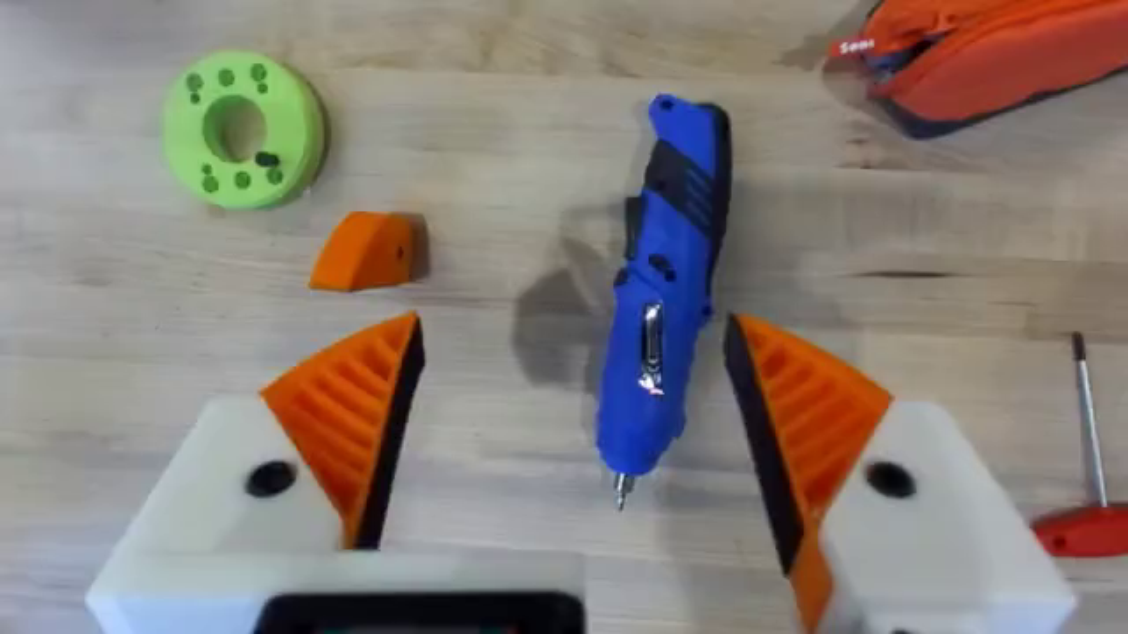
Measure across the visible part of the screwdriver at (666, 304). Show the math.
Actual size: about 5.3 cm
Endpoints: (613, 296), (711, 311)
Size in pixels = sqrt((711 - 613)^2 + (311 - 296)^2) = 99 px
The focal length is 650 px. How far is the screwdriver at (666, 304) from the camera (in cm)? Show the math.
Distance = focal length * actual size / size in pixels = 650 * 5.3 / 99 = 34.8 cm
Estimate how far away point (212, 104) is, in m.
0.362
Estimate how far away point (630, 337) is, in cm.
34.0
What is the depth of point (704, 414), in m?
0.382
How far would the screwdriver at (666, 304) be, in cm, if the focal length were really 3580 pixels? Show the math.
Distance = focal length * actual size / size in pixels = 3580 * 5.3 / 99 = 191.7 cm
